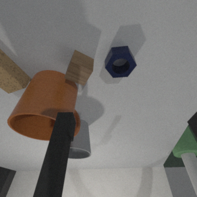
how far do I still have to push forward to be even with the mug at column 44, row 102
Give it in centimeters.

~4.2 cm

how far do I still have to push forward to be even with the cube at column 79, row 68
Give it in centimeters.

~7.7 cm

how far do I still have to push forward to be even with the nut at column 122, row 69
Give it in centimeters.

~9.7 cm

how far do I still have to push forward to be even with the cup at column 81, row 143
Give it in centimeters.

~5.0 cm

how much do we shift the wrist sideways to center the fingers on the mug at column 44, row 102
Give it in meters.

left: 0.101 m

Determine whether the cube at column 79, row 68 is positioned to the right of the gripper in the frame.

no

